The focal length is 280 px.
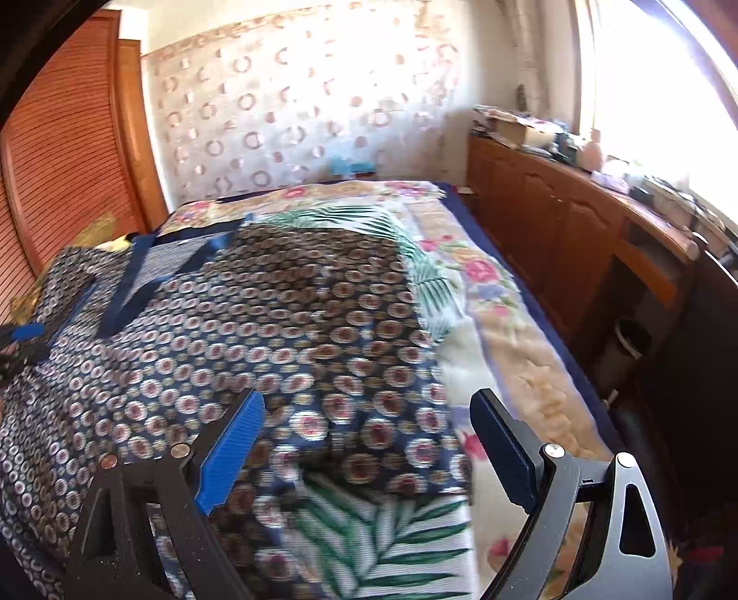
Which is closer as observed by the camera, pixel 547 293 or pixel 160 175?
pixel 547 293

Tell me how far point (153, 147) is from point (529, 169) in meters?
2.590

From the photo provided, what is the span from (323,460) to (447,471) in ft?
0.196

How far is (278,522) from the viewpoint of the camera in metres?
0.102

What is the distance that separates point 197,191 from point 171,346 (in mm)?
2286

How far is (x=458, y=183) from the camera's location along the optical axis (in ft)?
6.383

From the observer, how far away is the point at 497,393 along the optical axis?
1.480ft

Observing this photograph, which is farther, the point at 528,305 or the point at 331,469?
the point at 528,305

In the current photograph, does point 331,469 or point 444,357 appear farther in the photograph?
point 444,357

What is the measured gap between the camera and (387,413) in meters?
0.140

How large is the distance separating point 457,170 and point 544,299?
48.51 inches

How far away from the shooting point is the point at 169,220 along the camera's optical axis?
116.3 cm

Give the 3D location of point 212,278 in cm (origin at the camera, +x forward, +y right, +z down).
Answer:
(25.0, -15.2, -3.7)

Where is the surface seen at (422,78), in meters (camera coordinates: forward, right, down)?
(1.418, 0.371, -1.608)

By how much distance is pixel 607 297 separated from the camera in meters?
0.832

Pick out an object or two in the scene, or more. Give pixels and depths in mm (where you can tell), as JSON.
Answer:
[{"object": "floral blanket", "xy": [507, 332], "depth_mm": 557}, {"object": "leaf-print sheet", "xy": [383, 531], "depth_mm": 101}, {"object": "louvred wooden door", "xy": [60, 161]}, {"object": "wooden cabinet", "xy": [553, 231], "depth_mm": 1059}]

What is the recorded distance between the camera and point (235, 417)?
0.087 m

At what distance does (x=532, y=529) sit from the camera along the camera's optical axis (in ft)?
0.134
